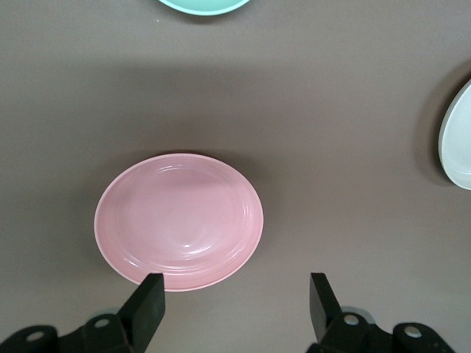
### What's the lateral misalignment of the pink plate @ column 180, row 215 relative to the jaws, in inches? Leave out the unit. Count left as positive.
+3.4

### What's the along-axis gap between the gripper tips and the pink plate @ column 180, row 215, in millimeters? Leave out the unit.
227

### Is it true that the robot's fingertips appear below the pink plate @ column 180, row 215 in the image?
yes

